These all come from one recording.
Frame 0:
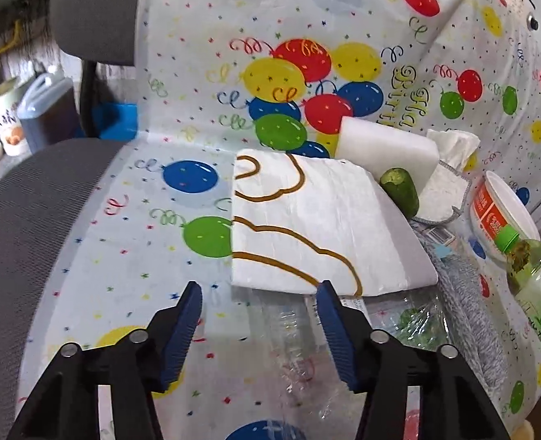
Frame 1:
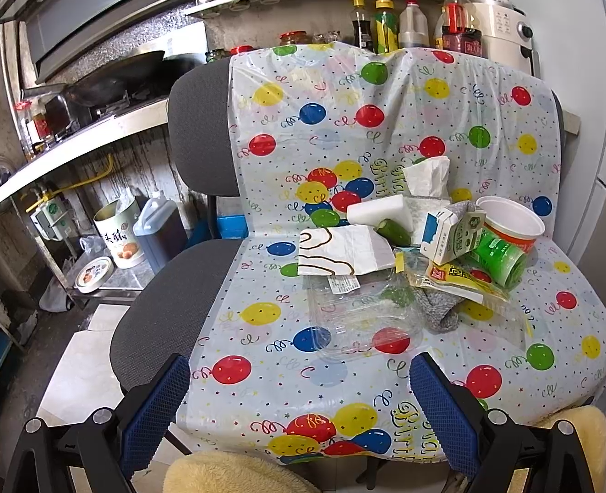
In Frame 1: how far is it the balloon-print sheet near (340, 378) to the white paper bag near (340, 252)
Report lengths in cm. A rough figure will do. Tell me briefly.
roughly 19cm
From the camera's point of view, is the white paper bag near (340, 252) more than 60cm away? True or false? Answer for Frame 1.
False.
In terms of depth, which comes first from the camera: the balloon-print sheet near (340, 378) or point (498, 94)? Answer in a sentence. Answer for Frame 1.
Pretty sure it's the balloon-print sheet near (340, 378).
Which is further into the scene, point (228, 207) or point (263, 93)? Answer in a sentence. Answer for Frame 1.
My answer is point (228, 207).
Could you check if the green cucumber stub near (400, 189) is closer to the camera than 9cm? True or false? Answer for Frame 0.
False.
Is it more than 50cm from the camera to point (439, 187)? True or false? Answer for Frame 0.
False.
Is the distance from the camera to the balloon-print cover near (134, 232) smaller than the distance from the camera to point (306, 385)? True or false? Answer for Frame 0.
False.
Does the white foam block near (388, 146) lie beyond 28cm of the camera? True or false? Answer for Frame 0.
False.
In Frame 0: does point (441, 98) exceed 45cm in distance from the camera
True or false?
False.
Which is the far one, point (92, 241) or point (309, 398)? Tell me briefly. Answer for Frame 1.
point (92, 241)
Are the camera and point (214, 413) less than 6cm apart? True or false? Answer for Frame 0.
False.
